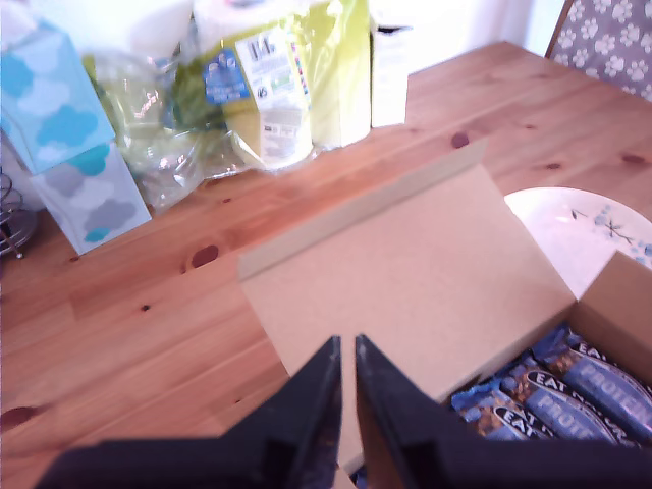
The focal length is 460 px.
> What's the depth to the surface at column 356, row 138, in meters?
0.712 meters.
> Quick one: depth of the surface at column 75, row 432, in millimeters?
418 millimeters.
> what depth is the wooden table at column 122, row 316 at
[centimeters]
50.6 centimeters.
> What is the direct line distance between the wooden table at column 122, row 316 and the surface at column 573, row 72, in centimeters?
81.1 centimeters.
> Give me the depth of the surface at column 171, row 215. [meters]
0.623 meters.
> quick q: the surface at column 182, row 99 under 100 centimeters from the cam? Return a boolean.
True
